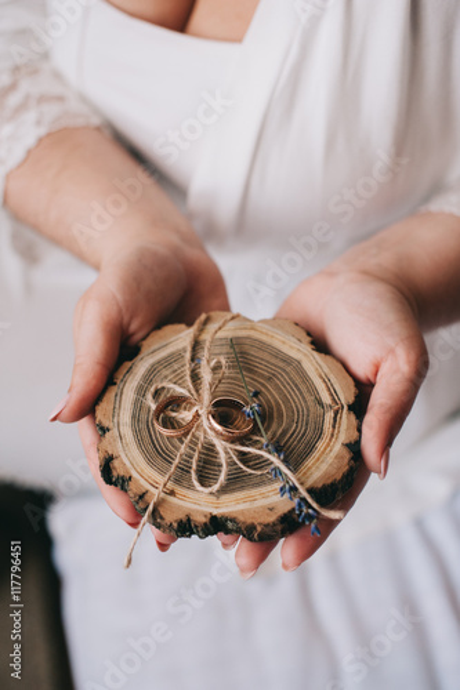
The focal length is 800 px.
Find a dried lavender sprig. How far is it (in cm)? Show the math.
Pixel: (278, 451)
Endpoints: (230, 340), (317, 536)
Apparent size = sqrt((317 - 230)**2 + (536 - 340)**2) = 214 px
True size ~ 9.1 cm
Distance = focal length * true size / apparent size = 800 * 9.1 / 214 = 34.0 cm
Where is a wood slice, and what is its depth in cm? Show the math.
Pixel: (288, 422)
Endpoints: (100, 447), (354, 411)
Apparent size = sqrt((354 - 100)**2 + (447 - 411)**2) = 257 px
True size ~ 12.0 cm
Distance = focal length * true size / apparent size = 800 * 12.0 / 257 = 37.4 cm
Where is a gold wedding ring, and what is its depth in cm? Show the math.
Pixel: (169, 406)
Endpoints: (166, 398), (181, 435)
Apparent size = sqrt((181 - 166)**2 + (435 - 398)**2) = 40 px
True size ~ 1.9 cm
Distance = focal length * true size / apparent size = 800 * 1.9 / 40 = 38.0 cm
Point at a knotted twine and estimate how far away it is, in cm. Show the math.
Pixel: (210, 432)
Endpoints: (194, 324), (221, 485)
Apparent size = sqrt((221 - 194)**2 + (485 - 324)**2) = 163 px
True size ~ 7.8 cm
Distance = focal length * true size / apparent size = 800 * 7.8 / 163 = 38.3 cm
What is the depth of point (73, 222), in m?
0.548
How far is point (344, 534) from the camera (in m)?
0.533
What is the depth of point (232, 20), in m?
0.512
